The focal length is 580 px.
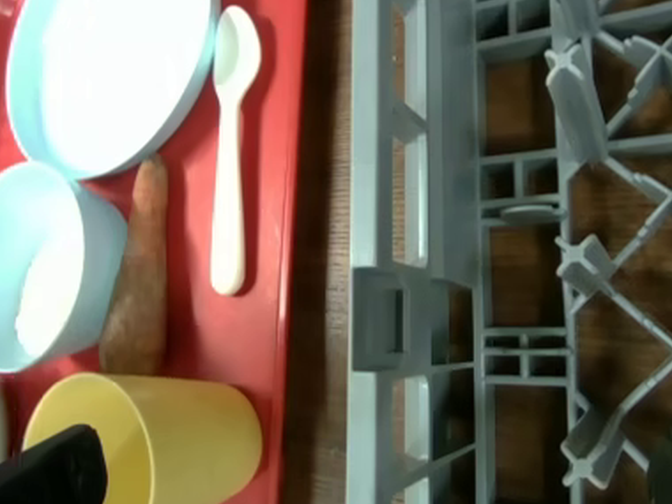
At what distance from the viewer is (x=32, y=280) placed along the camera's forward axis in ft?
1.236

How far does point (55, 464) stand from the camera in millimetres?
84

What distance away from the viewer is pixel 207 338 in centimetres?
31.6

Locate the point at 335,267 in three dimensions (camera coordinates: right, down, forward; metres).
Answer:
(0.000, 0.008, 0.286)

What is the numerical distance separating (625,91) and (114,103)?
0.304 m

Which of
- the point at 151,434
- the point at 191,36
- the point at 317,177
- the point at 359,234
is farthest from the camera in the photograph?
the point at 191,36

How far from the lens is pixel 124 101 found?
1.225 ft

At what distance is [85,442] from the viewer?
93mm

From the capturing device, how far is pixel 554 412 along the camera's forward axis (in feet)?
0.728

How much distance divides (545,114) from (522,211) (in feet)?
0.178

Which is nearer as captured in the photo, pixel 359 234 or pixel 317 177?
pixel 359 234

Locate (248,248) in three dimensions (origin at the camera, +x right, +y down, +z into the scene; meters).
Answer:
(-0.046, -0.002, 0.310)

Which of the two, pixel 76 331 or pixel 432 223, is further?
pixel 76 331

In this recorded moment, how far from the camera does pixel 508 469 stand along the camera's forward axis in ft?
0.746

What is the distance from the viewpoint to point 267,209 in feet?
1.005

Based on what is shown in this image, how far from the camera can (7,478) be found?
7.5cm

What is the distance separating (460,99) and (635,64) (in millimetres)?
68

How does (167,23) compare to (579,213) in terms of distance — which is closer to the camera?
(579,213)

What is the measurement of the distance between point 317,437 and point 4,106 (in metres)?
0.353

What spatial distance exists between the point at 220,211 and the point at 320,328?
0.086 m

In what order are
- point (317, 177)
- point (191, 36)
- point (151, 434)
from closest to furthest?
point (151, 434) < point (317, 177) < point (191, 36)

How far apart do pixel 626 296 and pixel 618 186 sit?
4.4 cm

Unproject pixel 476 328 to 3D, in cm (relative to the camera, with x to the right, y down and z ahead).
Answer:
(5.7, 3.1, 22.9)
